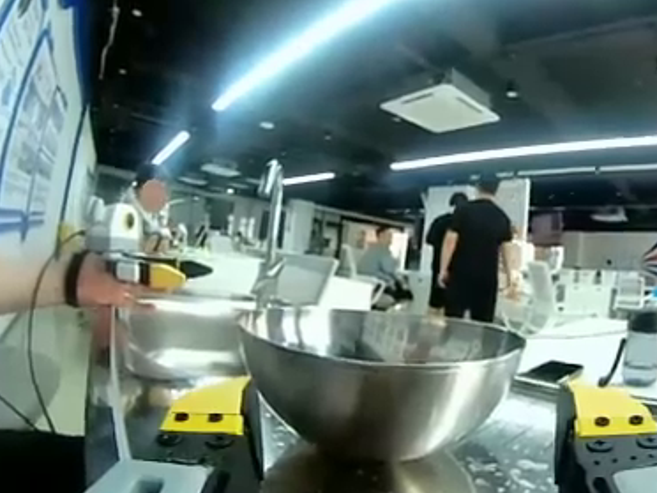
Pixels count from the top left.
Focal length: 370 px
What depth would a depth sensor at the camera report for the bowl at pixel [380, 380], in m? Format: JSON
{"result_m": 0.17}
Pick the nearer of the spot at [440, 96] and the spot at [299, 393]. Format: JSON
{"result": "spot at [299, 393]"}
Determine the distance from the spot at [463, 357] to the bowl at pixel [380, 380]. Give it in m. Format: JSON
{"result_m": 0.15}
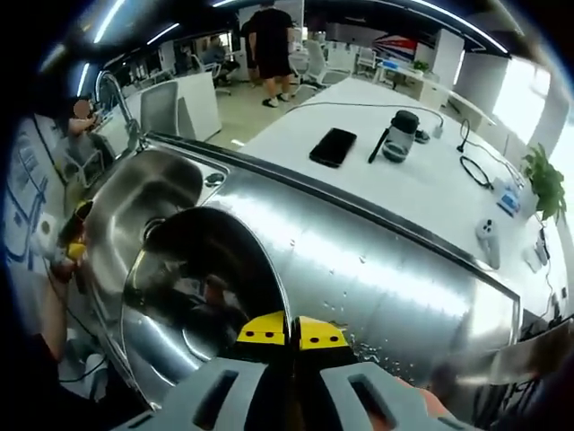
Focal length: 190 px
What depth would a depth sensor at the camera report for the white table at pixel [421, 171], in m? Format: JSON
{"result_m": 0.42}
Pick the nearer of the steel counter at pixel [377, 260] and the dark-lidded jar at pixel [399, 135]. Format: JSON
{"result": "steel counter"}
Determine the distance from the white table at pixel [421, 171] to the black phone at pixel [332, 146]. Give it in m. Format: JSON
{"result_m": 0.26}
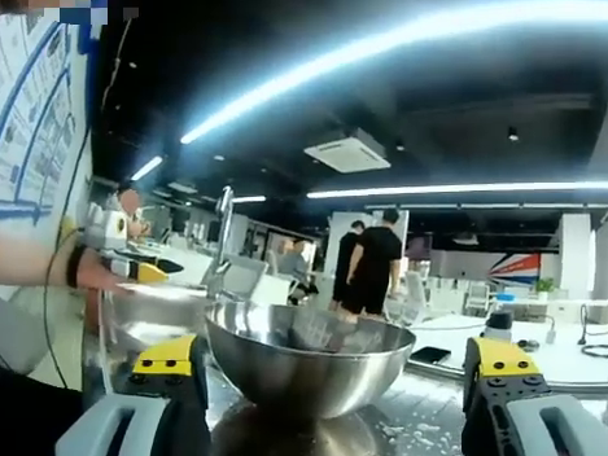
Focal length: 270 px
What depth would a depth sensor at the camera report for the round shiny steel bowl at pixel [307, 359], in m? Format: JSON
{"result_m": 0.16}
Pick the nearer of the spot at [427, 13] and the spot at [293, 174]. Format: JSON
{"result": "spot at [427, 13]"}
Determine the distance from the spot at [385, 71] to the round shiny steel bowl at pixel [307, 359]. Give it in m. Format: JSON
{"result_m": 2.55}
